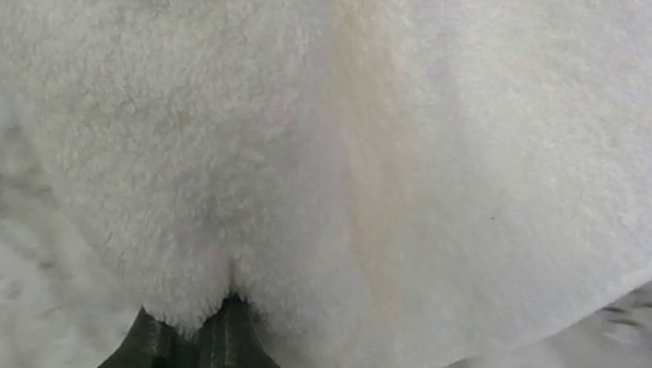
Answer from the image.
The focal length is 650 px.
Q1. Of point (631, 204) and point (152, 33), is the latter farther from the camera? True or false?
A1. false

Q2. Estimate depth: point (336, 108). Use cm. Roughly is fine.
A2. 14

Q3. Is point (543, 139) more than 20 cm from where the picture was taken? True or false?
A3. false

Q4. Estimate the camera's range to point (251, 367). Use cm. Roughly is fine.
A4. 10

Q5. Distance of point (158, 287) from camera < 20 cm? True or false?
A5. true

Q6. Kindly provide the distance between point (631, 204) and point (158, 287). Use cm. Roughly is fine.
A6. 10

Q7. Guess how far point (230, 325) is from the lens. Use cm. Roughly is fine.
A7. 12

